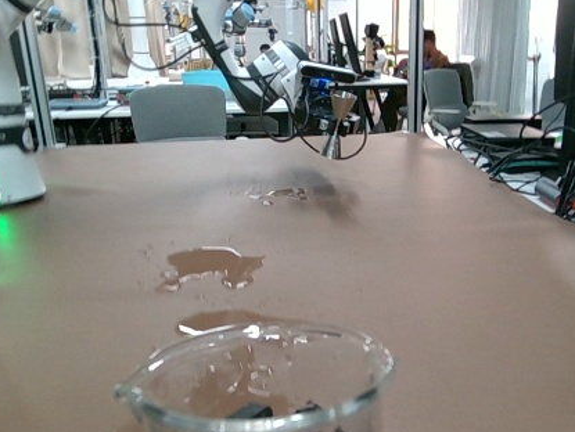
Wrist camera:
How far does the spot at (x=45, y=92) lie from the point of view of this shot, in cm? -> 168.0 cm
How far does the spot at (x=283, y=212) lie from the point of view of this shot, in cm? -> 95.8 cm
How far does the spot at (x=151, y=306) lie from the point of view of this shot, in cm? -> 63.0 cm
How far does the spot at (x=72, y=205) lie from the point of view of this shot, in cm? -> 105.5 cm
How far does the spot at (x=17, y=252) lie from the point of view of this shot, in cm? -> 82.3 cm
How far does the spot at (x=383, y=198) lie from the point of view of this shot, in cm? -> 102.3 cm
